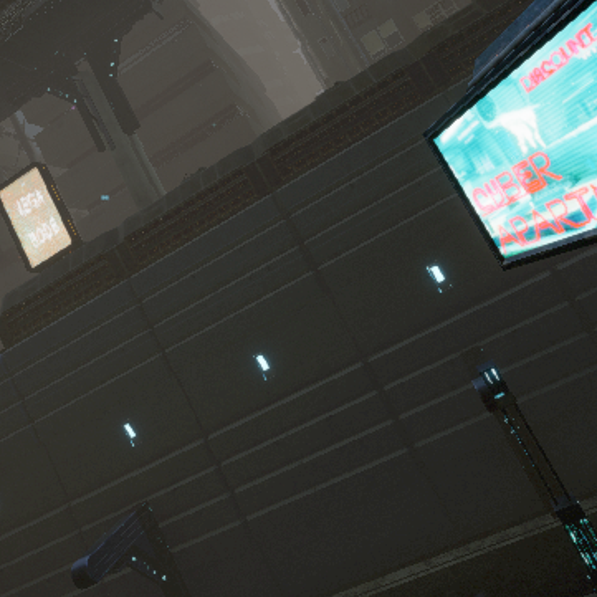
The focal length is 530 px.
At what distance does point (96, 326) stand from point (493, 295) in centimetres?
1327

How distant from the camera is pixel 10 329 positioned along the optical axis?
19.8 meters

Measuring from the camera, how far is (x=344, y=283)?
16.6 m

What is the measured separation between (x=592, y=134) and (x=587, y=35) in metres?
0.67

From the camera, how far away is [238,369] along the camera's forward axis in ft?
58.4

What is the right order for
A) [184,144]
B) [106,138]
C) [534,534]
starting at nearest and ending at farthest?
[534,534], [106,138], [184,144]

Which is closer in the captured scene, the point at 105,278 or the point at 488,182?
the point at 488,182

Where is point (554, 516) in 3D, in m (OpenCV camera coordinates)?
(6.95, 5.83, 15.83)

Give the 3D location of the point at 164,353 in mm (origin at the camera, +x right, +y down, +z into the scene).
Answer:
(-4660, 1781, 18344)

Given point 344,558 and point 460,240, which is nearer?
point 460,240

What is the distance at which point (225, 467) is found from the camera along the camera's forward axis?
710 inches

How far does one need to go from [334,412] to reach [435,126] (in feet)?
43.2

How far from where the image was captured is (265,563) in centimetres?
1833

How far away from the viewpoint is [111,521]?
19.1m

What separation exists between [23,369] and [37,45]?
44.0ft

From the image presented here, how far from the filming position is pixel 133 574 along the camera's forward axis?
19.2 m

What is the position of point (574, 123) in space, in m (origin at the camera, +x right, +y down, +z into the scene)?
(1.93, -1.25, 3.71)

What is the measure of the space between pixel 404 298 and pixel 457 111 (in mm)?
12117

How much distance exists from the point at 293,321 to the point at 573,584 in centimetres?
939

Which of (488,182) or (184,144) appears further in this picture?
(184,144)

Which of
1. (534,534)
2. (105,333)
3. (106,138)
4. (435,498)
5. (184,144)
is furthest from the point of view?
(184,144)

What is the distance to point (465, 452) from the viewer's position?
16401mm

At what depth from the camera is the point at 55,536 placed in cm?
1977
